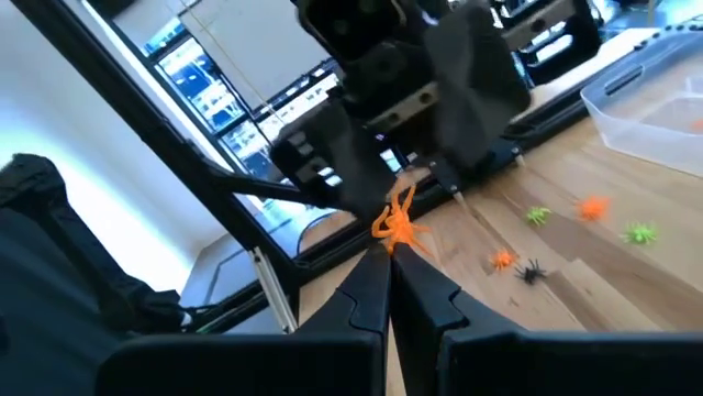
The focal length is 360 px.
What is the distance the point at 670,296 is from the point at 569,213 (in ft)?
0.460

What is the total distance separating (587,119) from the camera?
539 mm

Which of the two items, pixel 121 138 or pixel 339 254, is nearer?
pixel 339 254

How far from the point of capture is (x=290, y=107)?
9.992 ft

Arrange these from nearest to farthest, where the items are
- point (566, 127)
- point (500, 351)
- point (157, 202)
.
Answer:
point (500, 351) < point (566, 127) < point (157, 202)

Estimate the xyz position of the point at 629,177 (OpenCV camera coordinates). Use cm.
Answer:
(31.8, -2.4, 41.2)

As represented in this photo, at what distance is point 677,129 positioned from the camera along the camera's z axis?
427 millimetres

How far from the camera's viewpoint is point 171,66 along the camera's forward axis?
2.984 meters

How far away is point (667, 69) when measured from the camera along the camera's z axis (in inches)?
20.66

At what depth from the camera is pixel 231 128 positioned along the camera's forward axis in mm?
3261

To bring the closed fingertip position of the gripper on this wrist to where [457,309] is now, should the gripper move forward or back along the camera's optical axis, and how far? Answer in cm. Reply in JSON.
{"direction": "back", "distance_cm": 4.4}

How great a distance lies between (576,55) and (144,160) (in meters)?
3.476

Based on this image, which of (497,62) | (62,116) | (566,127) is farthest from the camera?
(62,116)

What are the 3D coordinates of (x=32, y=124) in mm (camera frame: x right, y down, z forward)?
(-2303, -517, 2492)

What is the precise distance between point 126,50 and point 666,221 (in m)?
3.585

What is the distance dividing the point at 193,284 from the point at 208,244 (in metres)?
0.539

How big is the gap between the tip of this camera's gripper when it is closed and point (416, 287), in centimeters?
3.3

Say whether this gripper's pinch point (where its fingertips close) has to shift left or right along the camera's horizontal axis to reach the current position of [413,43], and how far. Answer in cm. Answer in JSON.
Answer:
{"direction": "right", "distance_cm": 1.9}

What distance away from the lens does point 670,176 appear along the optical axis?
384mm

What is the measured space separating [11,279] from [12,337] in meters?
0.264

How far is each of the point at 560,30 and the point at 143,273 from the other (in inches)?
128.68

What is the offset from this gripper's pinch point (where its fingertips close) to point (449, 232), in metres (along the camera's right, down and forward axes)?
(0.122, 0.031, 0.404)

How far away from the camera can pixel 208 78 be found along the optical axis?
303.6 centimetres

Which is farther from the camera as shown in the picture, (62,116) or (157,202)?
(157,202)

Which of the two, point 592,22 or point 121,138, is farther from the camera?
point 121,138

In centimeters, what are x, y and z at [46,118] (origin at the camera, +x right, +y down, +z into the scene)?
(-230.7, -59.0, 261.0)

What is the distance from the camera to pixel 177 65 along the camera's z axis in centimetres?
298.0
